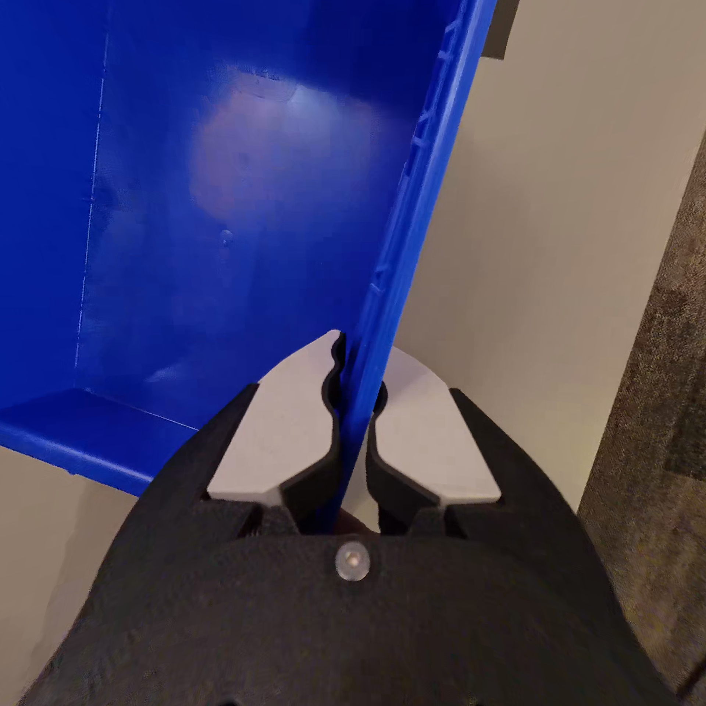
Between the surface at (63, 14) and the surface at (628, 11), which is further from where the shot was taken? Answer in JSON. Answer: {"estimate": "surface at (628, 11)"}
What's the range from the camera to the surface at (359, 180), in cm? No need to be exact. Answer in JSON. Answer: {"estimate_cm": 16}
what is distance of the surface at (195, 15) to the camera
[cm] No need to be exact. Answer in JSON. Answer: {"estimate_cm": 15}
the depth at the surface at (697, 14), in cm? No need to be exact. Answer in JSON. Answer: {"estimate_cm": 16}
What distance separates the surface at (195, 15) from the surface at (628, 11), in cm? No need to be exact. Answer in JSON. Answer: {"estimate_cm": 24}
